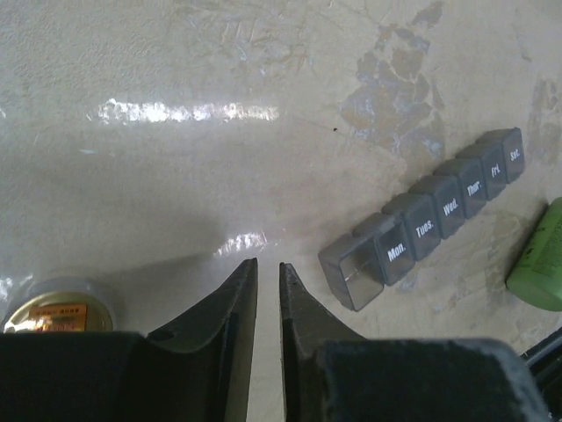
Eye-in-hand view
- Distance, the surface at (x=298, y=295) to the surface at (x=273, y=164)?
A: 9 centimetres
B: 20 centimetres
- A
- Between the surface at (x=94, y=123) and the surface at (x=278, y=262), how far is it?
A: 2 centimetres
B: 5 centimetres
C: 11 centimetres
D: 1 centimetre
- C
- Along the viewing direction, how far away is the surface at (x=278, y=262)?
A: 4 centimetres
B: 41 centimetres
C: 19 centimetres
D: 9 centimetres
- C
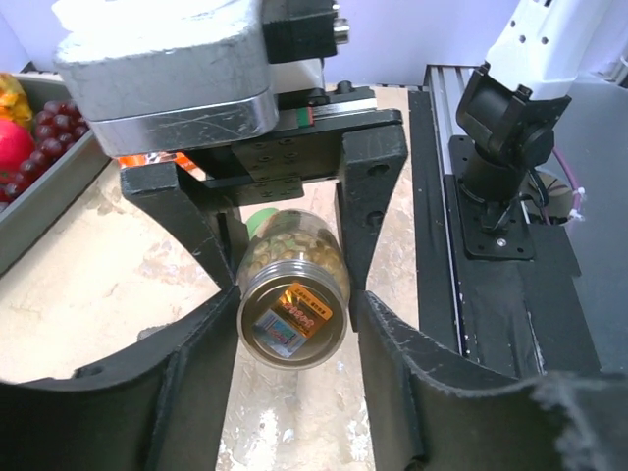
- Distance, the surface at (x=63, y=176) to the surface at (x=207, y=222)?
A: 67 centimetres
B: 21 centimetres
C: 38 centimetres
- C
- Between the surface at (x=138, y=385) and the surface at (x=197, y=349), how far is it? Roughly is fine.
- 3 centimetres
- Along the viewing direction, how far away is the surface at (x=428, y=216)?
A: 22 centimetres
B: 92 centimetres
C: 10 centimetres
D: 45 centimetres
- D
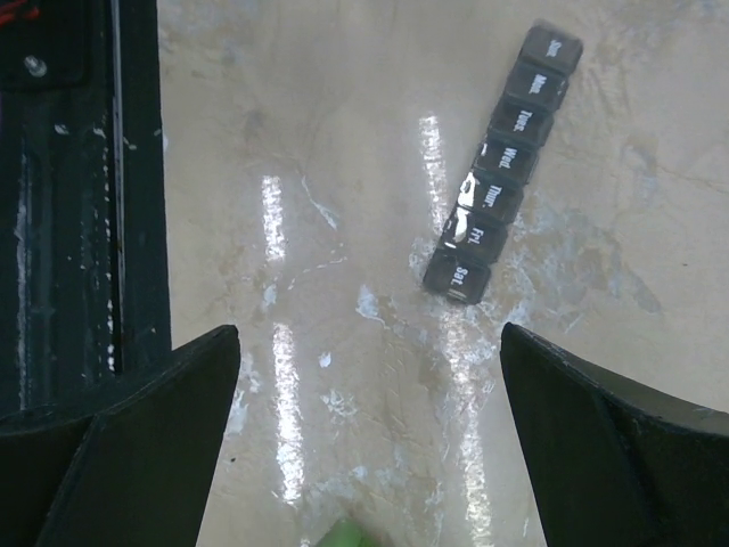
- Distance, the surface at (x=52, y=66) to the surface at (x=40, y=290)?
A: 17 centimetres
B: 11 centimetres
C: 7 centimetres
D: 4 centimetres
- A
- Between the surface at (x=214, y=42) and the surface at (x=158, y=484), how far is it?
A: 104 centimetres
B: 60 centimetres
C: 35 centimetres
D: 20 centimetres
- C
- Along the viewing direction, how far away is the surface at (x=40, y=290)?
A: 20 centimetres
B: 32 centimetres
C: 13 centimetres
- B
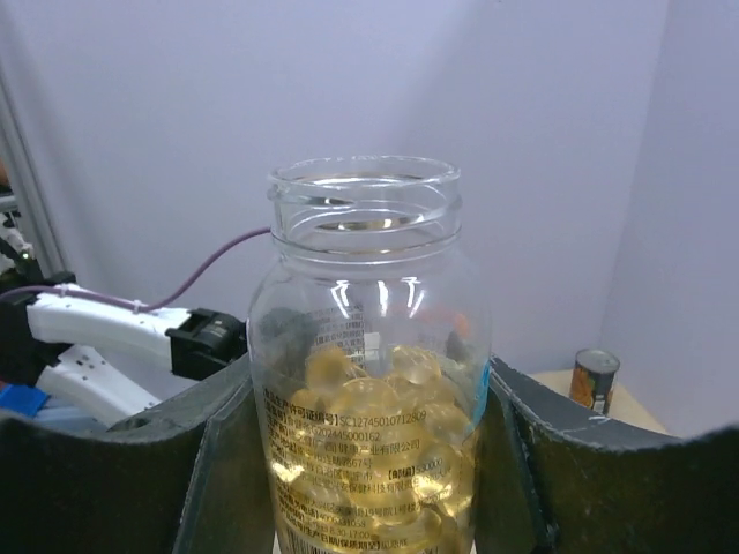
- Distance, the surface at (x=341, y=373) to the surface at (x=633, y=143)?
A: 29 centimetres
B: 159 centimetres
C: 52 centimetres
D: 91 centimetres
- D
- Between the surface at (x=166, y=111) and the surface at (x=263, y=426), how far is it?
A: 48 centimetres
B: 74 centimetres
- B
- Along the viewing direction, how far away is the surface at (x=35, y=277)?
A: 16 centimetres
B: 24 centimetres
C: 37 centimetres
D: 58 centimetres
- D
